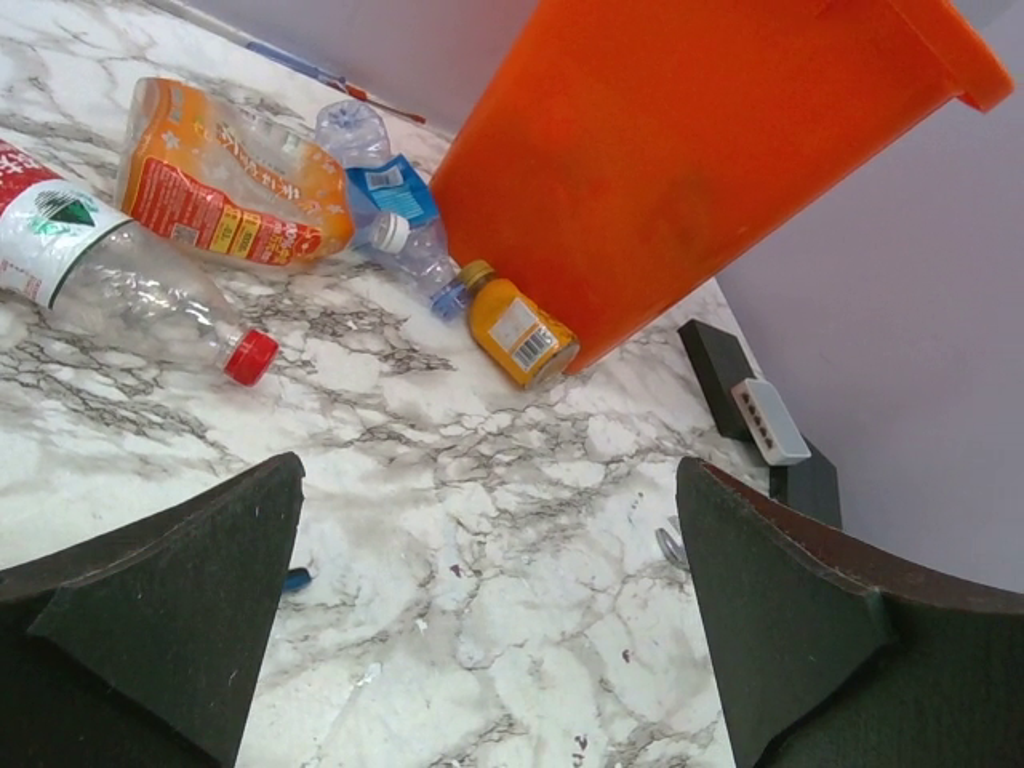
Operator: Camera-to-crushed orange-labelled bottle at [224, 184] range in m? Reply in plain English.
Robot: The crushed orange-labelled bottle at [224, 184] sits 0.390 meters from the camera.
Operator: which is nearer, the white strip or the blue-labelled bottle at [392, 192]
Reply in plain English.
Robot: Looking at the white strip and the blue-labelled bottle at [392, 192], what sits nearer the lens is the blue-labelled bottle.
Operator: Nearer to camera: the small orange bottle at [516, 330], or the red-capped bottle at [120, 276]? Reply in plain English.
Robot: Of the two, the small orange bottle at [516, 330] and the red-capped bottle at [120, 276], the one nearest the camera is the red-capped bottle.
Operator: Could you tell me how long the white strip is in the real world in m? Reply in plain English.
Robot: Measured end to end, the white strip is approximately 0.111 meters.
